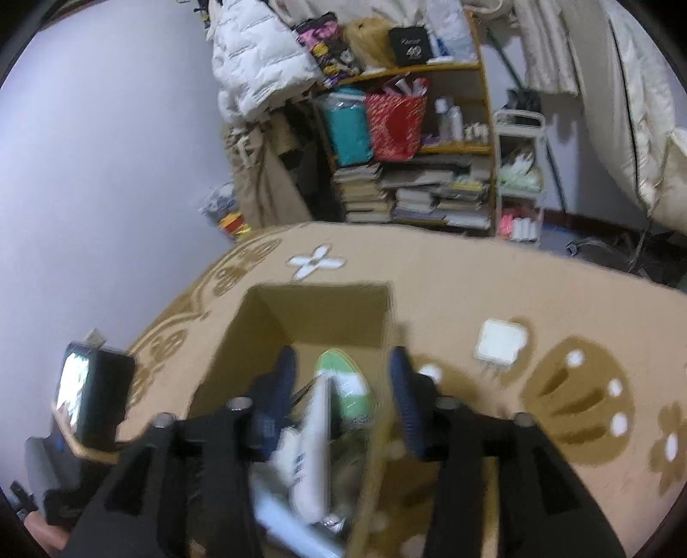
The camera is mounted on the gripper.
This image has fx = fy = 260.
the depth at the remote at (311,451)?
A. 138 centimetres B. 17 centimetres C. 35 centimetres D. 69 centimetres
Answer: B
how far the remote at (311,451) from the surface at (316,84)
A. 112 centimetres B. 74 centimetres
Answer: A
Work out how far the white plug adapter at (500,346) is from the camera's viewpoint.
A. 16 centimetres B. 24 centimetres
Answer: B
what depth is the box at (318,309) at
A. 26 centimetres B. 49 centimetres
Answer: A
I'm trying to tell which is farther from the camera, the surface at (330,212) or the surface at (325,123).
A. the surface at (325,123) B. the surface at (330,212)
Answer: B
Please report the distance between the lens and the cluttered shelf at (408,172).
A. 203 centimetres B. 101 centimetres
Answer: B
which one closer to camera, the surface at (292,129) or the surface at (316,84)?
A. the surface at (316,84) B. the surface at (292,129)
Answer: A
camera to the surface at (327,59) distance pls
A. 43 centimetres B. 73 centimetres
Answer: B
